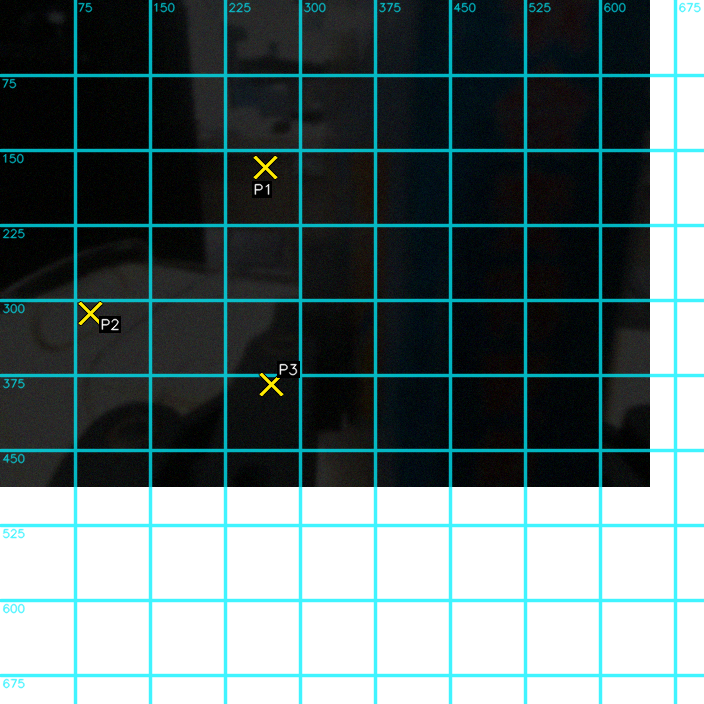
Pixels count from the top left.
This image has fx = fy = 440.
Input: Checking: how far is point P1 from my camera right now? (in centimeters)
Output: ~177 centimeters
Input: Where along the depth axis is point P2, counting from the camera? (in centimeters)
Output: ~30 centimeters
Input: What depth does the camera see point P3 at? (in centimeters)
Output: ~7 centimeters
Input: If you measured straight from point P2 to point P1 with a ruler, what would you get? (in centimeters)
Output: ~151 centimeters
